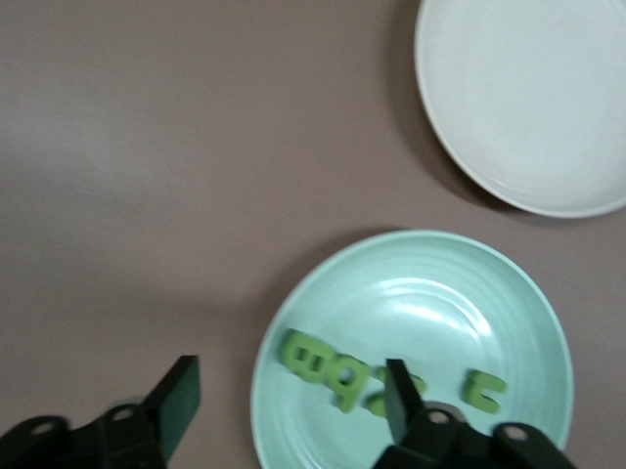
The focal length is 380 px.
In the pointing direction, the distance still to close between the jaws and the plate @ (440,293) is 8 centimeters.
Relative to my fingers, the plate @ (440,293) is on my right.
